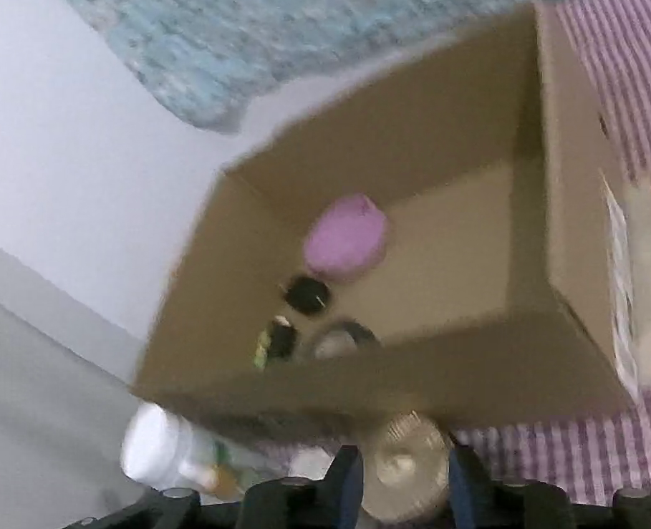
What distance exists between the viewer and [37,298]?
941 millimetres

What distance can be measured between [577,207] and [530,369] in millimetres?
67

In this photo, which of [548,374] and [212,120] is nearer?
[548,374]

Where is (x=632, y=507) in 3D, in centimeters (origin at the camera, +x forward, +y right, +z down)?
(7.0, 4.9, 3.9)

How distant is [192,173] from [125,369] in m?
0.457

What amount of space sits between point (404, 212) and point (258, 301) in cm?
14.3

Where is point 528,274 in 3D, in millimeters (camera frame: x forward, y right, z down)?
(302, 120, 4)

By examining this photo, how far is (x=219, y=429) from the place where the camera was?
35.6 centimetres

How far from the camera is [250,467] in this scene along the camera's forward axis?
13.23 inches

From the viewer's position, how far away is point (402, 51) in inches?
39.69

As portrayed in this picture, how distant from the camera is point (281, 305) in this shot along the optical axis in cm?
47.2

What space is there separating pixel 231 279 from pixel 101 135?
0.757 m

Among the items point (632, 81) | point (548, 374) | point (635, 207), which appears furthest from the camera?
point (632, 81)

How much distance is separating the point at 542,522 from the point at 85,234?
100.9 centimetres

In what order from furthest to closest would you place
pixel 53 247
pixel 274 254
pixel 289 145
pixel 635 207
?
pixel 53 247 > pixel 274 254 > pixel 289 145 > pixel 635 207

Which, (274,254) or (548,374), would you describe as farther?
(274,254)

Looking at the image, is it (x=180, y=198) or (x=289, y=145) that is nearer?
(x=289, y=145)

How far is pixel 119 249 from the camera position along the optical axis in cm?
99.0

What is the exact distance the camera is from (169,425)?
1.027ft

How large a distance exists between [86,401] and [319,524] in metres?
1.254

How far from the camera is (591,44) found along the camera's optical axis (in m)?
0.383

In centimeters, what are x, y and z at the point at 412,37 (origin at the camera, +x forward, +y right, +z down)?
(97.1, 15.5, -44.6)

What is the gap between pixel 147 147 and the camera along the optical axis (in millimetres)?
1107
